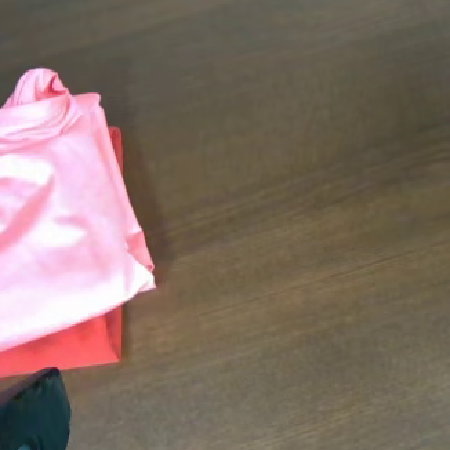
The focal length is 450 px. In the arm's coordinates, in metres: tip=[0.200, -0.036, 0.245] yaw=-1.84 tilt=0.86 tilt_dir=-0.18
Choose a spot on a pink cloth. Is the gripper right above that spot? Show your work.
Pink cloth: pixel (15, 256)
Going straight down, the gripper lands at: (319, 410)
Gap right in the image ~ -0.212 m
Gap up in the image ~ 0.098 m
Image right, in the arm's axes = (cos(yaw), sin(yaw)) = (cos(-1.84), sin(-1.84)) = (-0.266, -0.964)
Image up, in the arm's axes = (-sin(yaw), cos(yaw)) = (0.964, -0.266)
Move = gap right * image right + gap up * image up = -0.212 * (-0.266, -0.964) + 0.098 * (0.964, -0.266) = (0.151, 0.178) m
Target = tip + move = (0.200, -0.036) + (0.151, 0.178) = (0.351, 0.142) m
Length of the move = sqrt(0.151**2 + 0.178**2) = 0.233 m
Lined up (within 0.02 m)? 0.233 >= 0.02, so no
